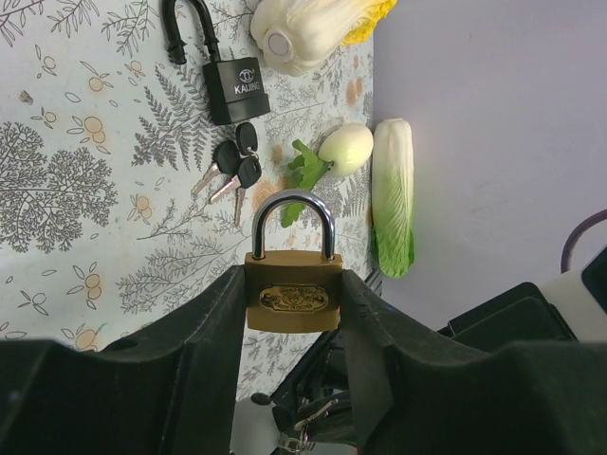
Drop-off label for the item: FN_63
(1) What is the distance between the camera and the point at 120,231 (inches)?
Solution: 9.7
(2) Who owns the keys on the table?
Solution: I can't tell from the photo.
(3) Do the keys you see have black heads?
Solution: Yes, the keys have black heads.
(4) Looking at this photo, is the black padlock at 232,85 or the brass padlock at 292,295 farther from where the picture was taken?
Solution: black padlock
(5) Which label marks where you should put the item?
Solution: FN_63
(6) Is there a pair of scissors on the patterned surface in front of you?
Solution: No, I don't see any scissors there.
